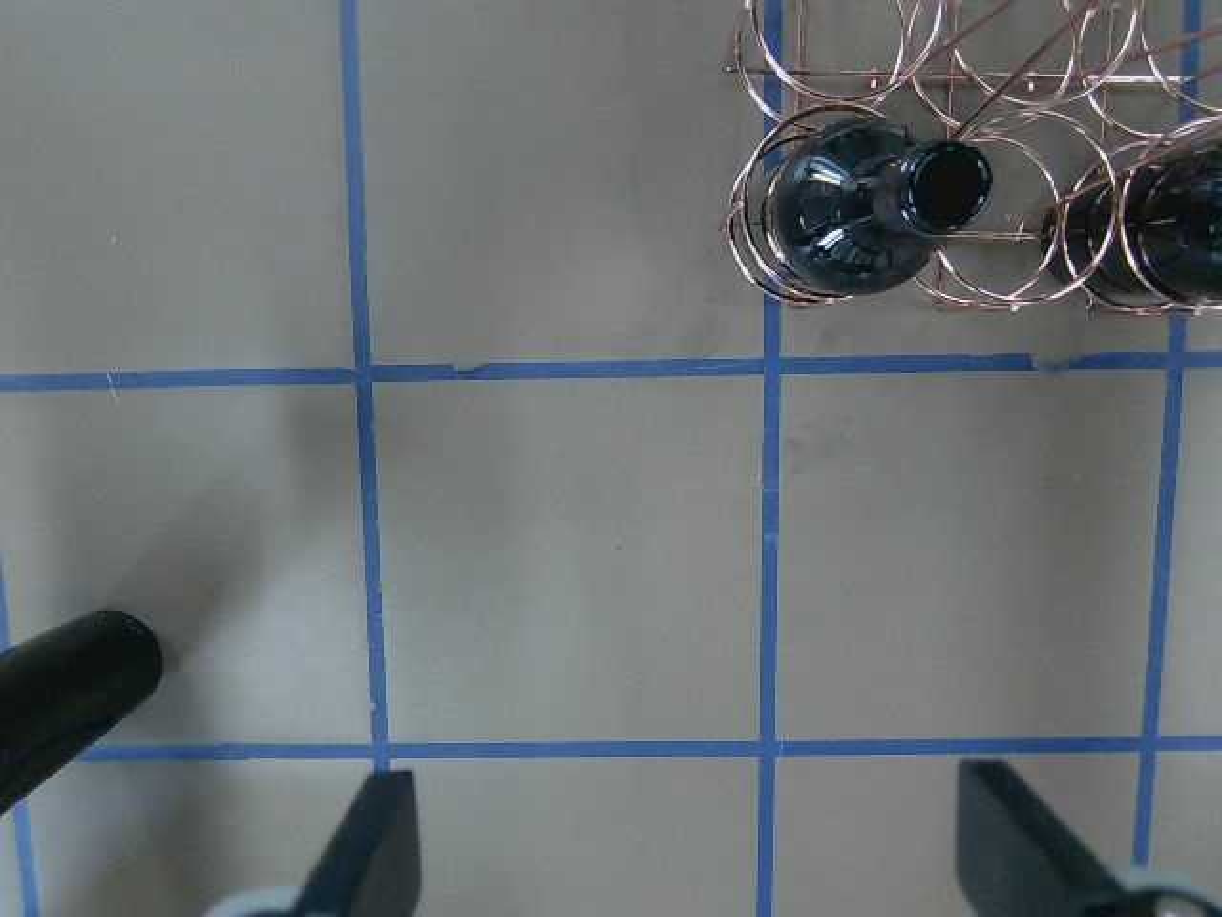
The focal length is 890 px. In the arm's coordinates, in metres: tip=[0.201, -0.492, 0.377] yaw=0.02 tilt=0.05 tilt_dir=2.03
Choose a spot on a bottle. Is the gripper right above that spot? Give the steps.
Bottle: pixel (860, 234)
Going straight down, the gripper lands at: (650, 510)
Offset right in the image ≈ 0.082 m
Offset up in the image ≈ 0.129 m
Image right, in the arm's axes = (cos(yaw), sin(yaw)) = (cos(0.02), sin(0.02)) = (1.000, 0.020)
Image up, in the arm's axes = (-sin(yaw), cos(yaw)) = (-0.020, 1.000)
Move = offset right · image right + offset up · image up = 0.082 · (1.000, 0.020) + 0.129 · (-0.020, 1.000) = (0.079, 0.131) m
Target = tip + move = (0.201, -0.492) + (0.079, 0.131) = (0.280, -0.361) m
Length of the move = √(0.079² + 0.131²) = 0.153 m
Lined up (within 0.02 m)? 0.153 ≥ 0.02, so no
